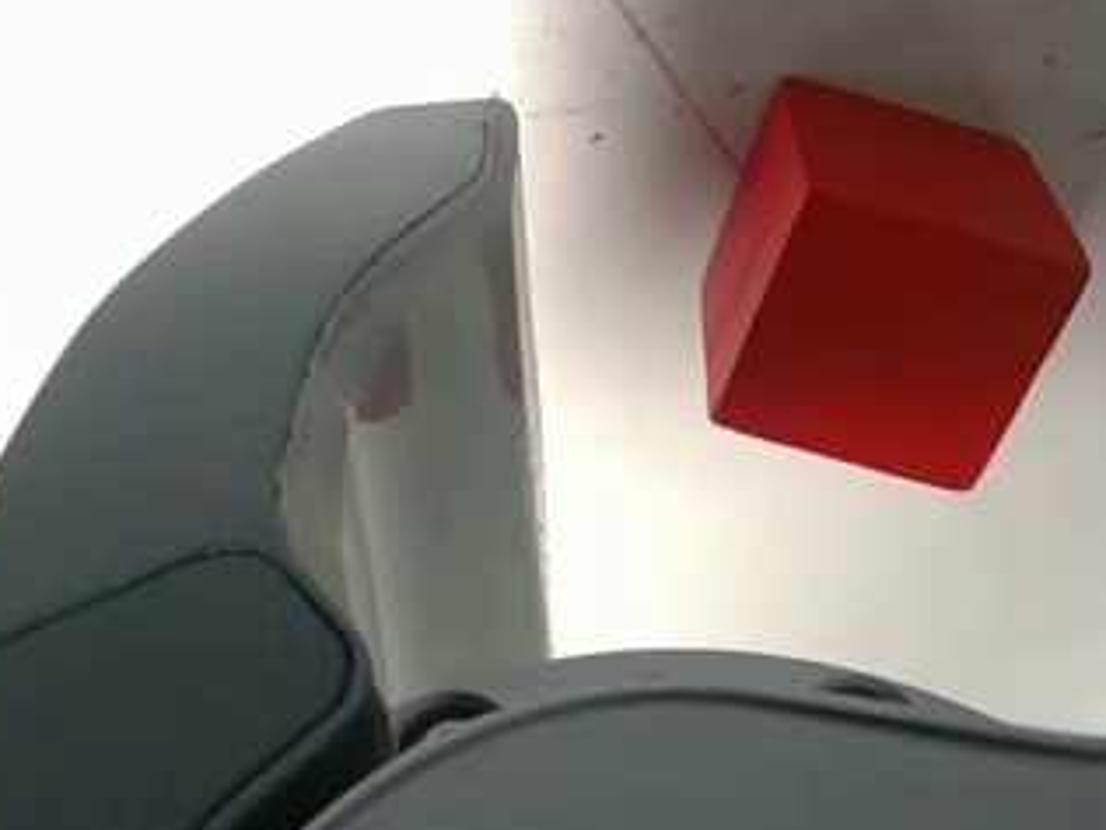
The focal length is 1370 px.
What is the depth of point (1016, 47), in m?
0.205
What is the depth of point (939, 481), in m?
0.196
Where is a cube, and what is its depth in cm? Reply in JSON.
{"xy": [890, 281], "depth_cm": 18.2}
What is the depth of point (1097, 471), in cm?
24.0
